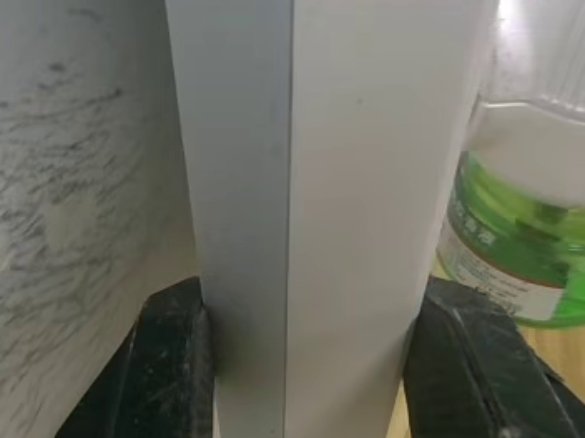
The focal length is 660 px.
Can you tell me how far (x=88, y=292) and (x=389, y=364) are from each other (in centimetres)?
4.7

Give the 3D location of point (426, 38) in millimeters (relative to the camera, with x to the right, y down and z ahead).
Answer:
(12, -17, 62)

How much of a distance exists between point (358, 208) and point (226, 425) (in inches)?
1.71

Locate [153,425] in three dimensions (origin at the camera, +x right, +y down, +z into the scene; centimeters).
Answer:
(-1.4, 2.0, 6.3)

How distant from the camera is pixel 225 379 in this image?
0.293ft

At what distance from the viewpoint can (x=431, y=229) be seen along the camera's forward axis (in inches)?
2.95

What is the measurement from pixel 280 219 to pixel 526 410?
0.03 metres

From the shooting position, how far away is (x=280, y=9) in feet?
0.20

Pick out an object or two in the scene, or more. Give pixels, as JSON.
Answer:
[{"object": "green liquid bottle", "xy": [549, 234]}]

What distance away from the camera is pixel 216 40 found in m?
0.06

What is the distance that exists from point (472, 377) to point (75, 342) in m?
0.06

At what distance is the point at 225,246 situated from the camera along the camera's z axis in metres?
0.07

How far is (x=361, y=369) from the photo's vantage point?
3.49 inches

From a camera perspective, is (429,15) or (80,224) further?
(80,224)

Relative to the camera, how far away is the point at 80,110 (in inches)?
3.35

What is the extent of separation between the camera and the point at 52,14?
7.5 cm

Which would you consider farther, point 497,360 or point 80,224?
point 80,224
